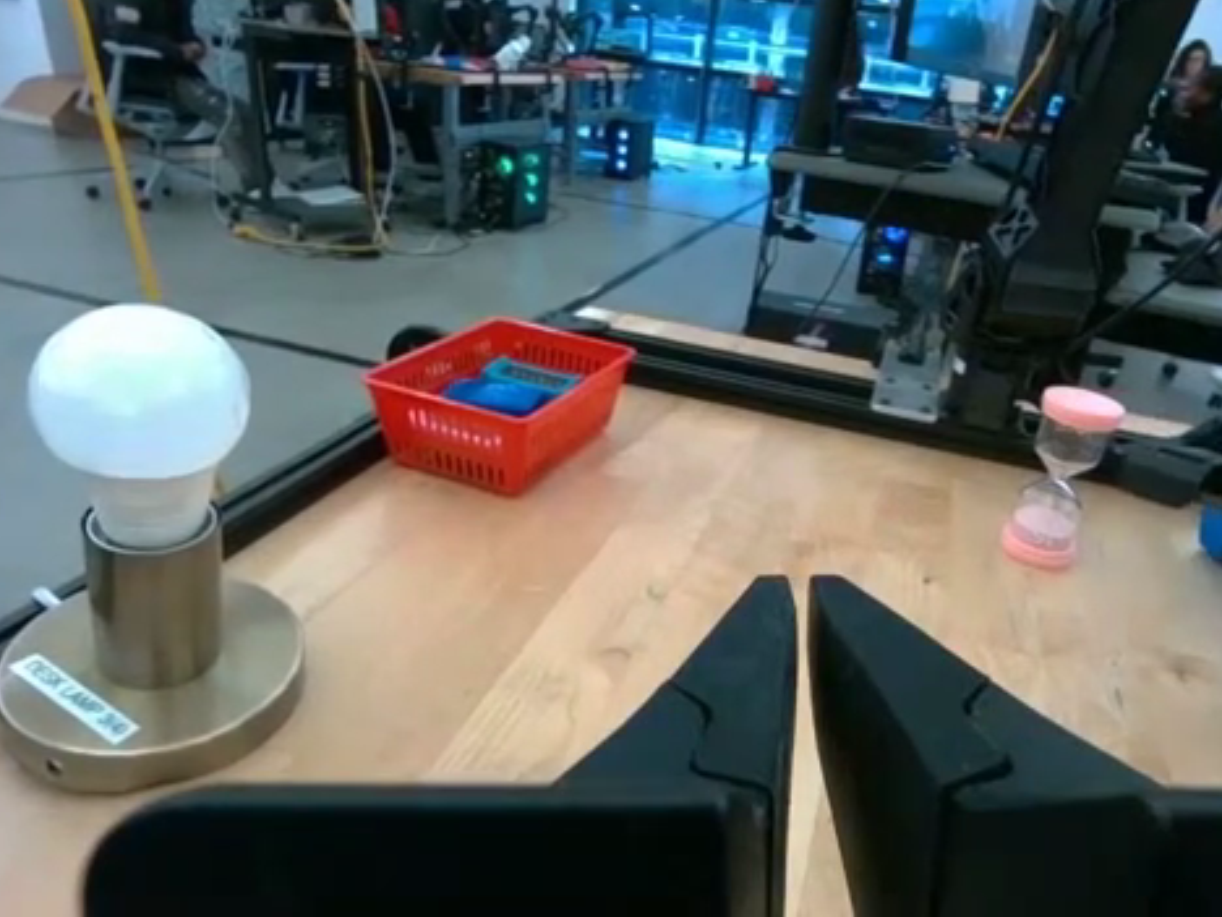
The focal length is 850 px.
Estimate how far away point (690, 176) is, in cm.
525.1
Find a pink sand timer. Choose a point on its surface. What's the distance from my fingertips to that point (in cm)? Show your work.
Where the fingertips would meet: pixel (795, 604), depth: about 11.0 cm
Pink sand timer: pixel (1079, 411), depth: about 46.2 cm
Forward = object depth - fingertip depth = 46.2 - 11.0 = 35.2 cm
Right of the fingertips: about 18.8 cm
Down from the fingertips: about -4.3 cm
Total distance = sqrt(forward^2 + right^2 + down^2) = sqrt(35.2^2 + 18.8^2 + (-4.3)^2) = 40.1 cm
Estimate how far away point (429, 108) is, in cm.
416.9
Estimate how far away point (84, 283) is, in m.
3.157
